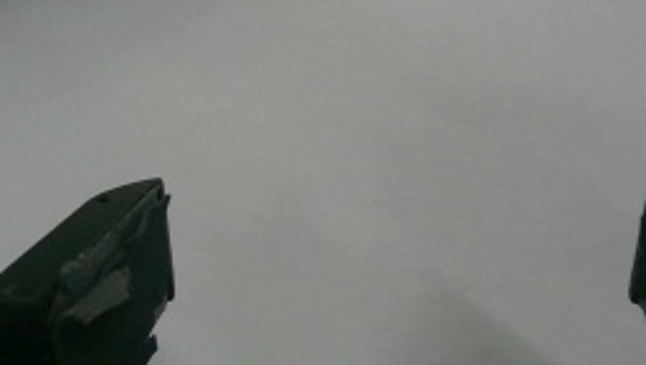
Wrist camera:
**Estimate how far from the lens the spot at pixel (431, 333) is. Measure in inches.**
5.6 in

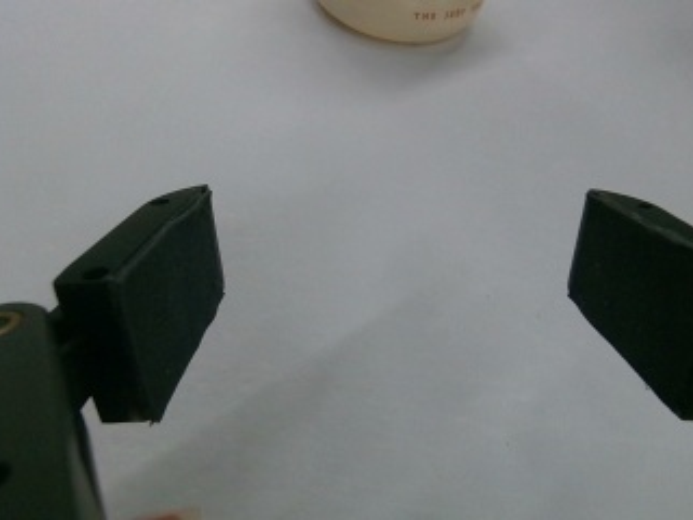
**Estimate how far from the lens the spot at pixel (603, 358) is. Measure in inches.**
6.3 in

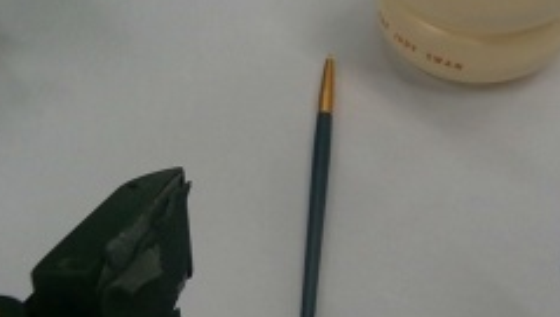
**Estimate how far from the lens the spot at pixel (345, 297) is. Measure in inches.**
7.9 in

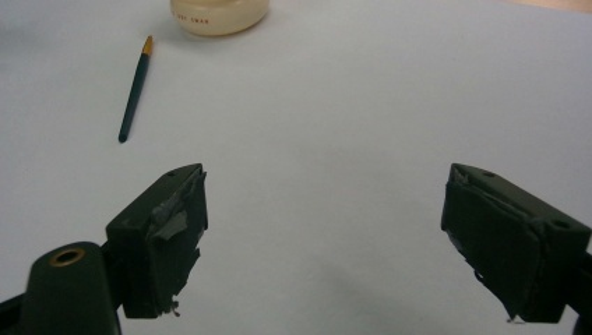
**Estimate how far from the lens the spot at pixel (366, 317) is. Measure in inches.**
5.3 in

